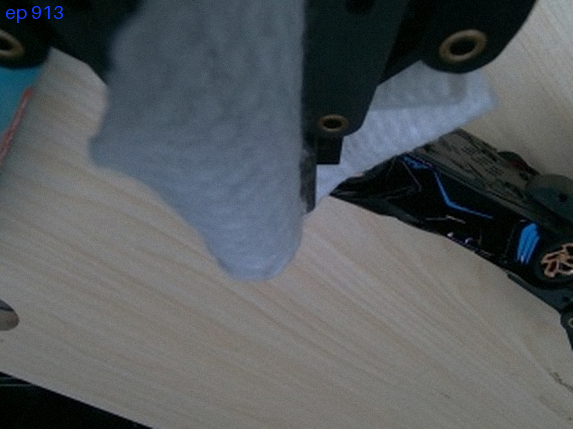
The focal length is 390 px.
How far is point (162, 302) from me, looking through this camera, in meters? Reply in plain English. Maybe 0.27 meters.
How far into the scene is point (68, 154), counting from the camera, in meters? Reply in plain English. It's roughly 0.20 meters from the lens.
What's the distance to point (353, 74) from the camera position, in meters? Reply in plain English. Somewhere near 0.06 meters.
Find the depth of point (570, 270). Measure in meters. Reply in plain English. The depth is 0.13 meters.
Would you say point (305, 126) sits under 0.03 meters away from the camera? nope
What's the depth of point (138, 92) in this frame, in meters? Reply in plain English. 0.06 meters, roughly.
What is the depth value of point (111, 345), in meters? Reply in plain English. Looks like 0.31 meters.
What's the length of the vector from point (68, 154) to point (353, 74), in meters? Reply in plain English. Somewhere around 0.19 meters.
